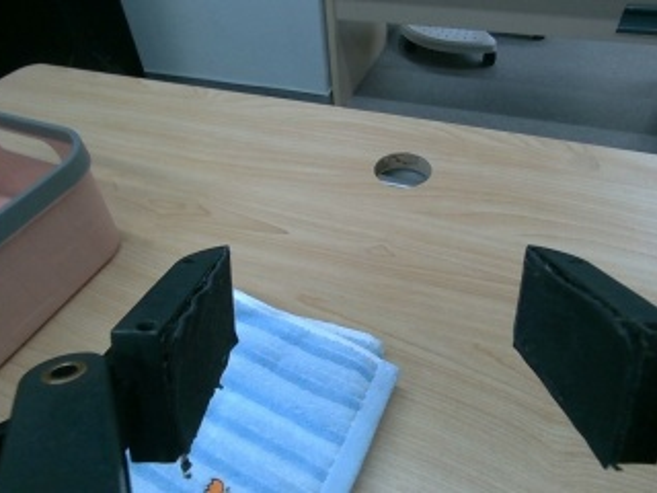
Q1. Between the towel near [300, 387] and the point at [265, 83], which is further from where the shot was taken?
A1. The point at [265, 83]

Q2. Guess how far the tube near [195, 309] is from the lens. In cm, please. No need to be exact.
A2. Not in this picture

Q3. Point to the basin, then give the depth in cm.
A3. [1, 241], 25 cm

